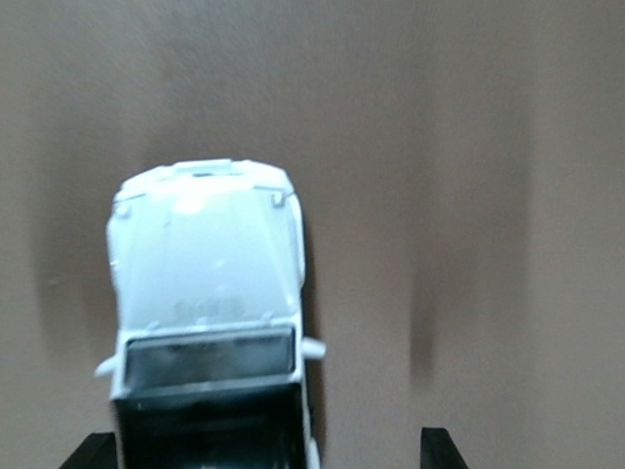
Q1. Give a pixel on the white jeep toy, and its distance along the optical axis in centimeters.
A1. column 208, row 267, 13 cm

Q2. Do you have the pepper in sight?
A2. No

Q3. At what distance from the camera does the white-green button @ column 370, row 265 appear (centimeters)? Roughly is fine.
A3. I'd need a view that shows the white-green button, and this one doesn't.

